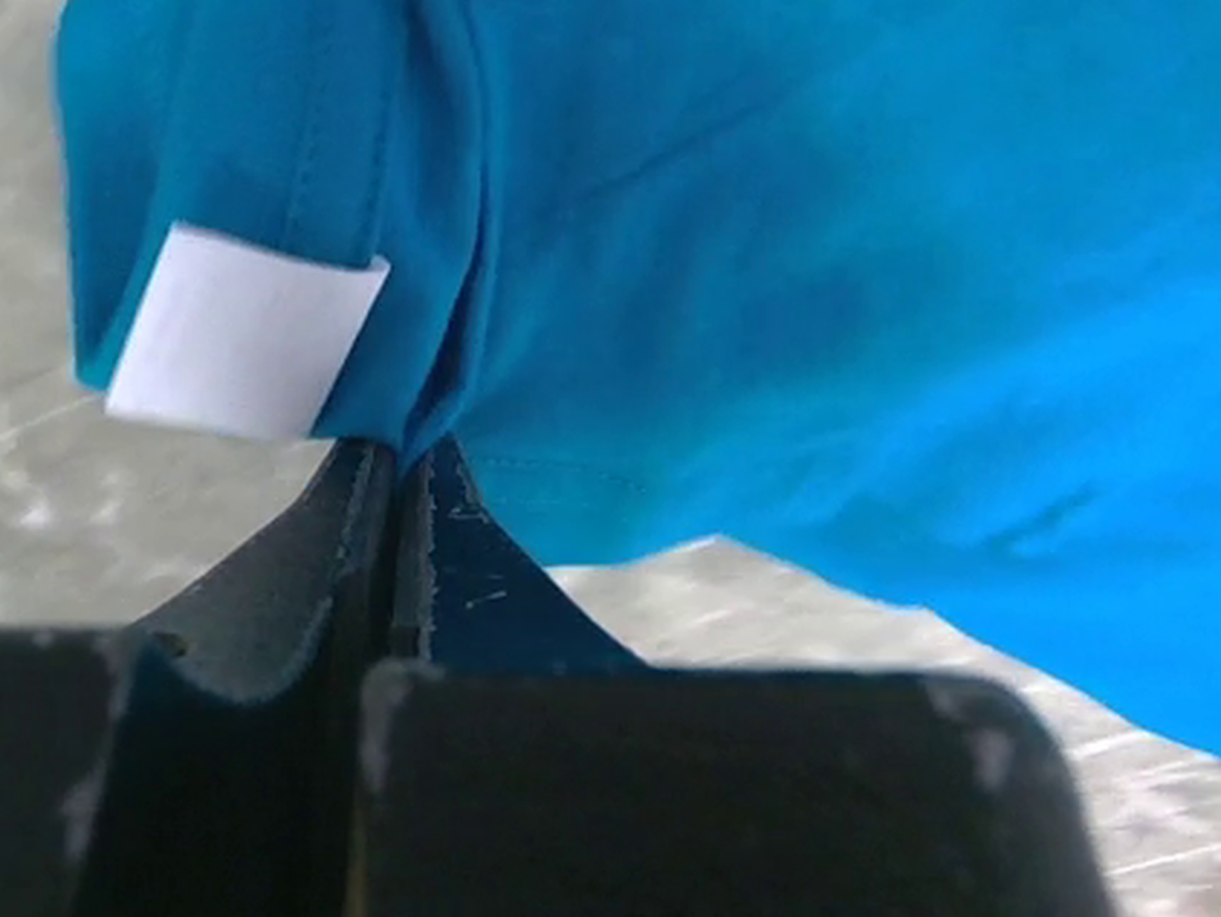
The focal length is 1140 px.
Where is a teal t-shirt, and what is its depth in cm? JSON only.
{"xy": [823, 30], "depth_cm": 15.1}
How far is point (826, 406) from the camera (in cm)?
18.6
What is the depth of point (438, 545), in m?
0.098
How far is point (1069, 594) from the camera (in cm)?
23.3
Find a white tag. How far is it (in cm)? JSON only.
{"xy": [244, 328], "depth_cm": 15.1}
